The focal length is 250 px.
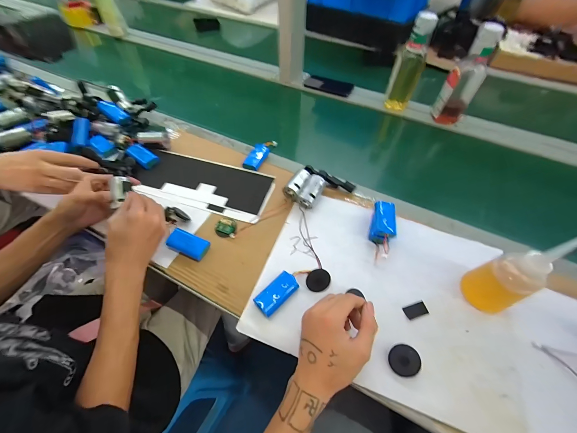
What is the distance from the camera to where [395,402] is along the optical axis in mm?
317

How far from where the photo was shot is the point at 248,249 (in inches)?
17.08

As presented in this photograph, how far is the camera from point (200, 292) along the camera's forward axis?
398mm

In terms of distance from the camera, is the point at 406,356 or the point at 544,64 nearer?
the point at 406,356

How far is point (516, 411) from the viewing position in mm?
311

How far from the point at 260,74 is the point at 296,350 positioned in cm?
77.0

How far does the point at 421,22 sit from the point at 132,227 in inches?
28.17

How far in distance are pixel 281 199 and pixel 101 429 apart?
1.307 ft

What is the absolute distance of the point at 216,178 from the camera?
527 mm

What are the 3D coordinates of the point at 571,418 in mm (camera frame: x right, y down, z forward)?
(345, 246, 306)

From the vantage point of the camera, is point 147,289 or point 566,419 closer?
point 566,419

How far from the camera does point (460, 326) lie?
14.31 inches

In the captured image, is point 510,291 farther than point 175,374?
No

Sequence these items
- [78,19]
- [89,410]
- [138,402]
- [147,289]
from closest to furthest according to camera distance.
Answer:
[89,410] < [138,402] < [147,289] < [78,19]

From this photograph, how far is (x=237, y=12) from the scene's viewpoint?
3.772 feet

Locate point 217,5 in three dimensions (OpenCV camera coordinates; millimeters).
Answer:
(-332, -993, 1177)

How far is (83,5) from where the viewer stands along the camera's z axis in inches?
38.37

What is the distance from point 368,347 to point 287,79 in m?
0.731

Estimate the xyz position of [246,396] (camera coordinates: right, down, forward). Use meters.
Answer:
(-0.153, 0.654, 0.908)

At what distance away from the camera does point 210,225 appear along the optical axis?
46.0 centimetres

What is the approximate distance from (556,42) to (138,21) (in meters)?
2.153

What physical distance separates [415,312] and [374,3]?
93.7 centimetres

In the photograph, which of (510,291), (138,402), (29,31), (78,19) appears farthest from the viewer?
(78,19)
